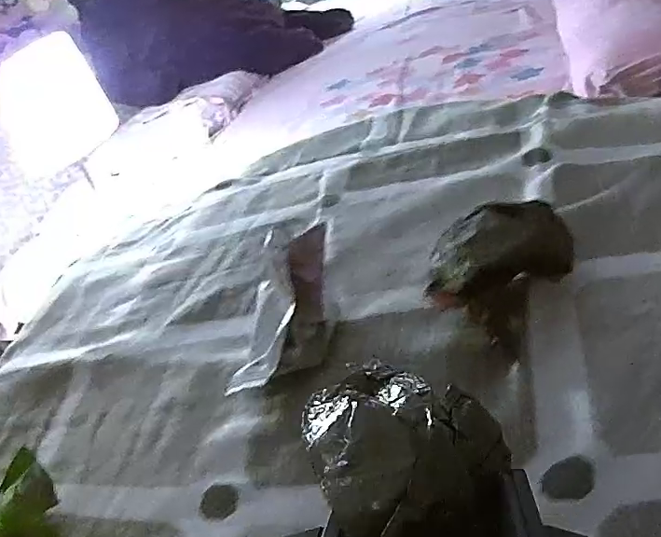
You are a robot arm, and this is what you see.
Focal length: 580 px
- Order pixel (419, 267) and pixel (136, 157) by distance to the camera: which is closest?
- Pixel (419, 267) is closest.
- camera to pixel (641, 36) distance pls
Measure in meters.
- Pixel (641, 36) sits about 0.527 meters away.
- Let me know the depth of pixel (626, 360). Measure in meters.
- Close to 0.174 meters.
- How far is pixel (626, 360) away from pixel (419, 267) (meters)?
- Roughly 0.109 meters.
- camera to pixel (486, 500) distance pls
Measure in meters.
- It's 0.098 meters away.
- How much farther off is pixel (103, 130) than pixel (621, 309) (meters)?
- About 0.613 meters.
- Work out how far pixel (621, 309) is from pixel (136, 157). Measure in meters.
- Best guess: 1.163 meters.
